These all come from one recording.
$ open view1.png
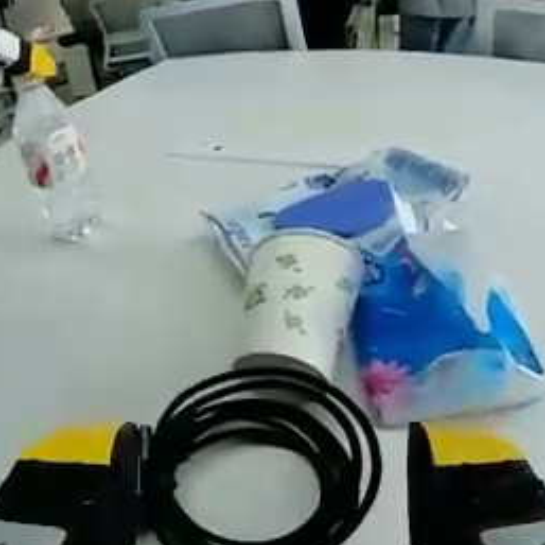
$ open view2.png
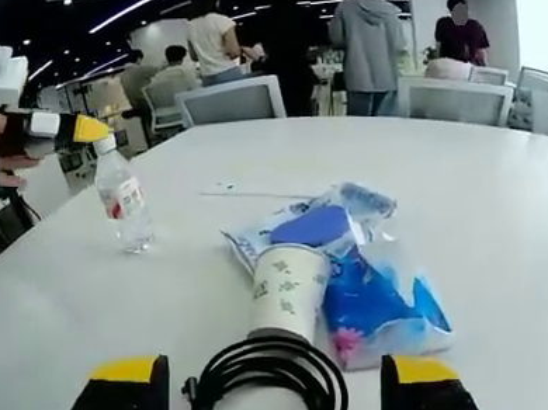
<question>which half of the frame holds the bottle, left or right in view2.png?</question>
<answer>Left.</answer>
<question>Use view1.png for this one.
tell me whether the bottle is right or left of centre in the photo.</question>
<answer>Left.</answer>
